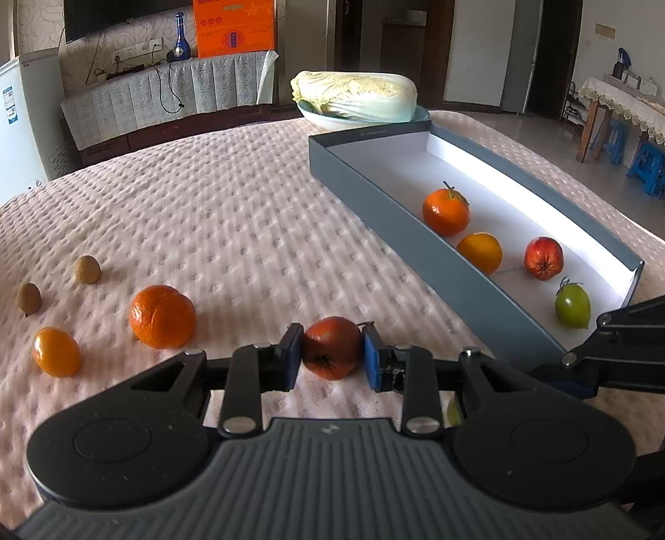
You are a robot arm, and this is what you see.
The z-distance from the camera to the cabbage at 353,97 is 0.406 m.
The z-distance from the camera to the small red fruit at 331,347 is 0.135 m.
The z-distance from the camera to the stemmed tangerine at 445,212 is 0.226 m.
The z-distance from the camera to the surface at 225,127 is 1.545 m.
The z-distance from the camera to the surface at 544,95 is 2.842 m.
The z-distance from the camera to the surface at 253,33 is 1.236 m.
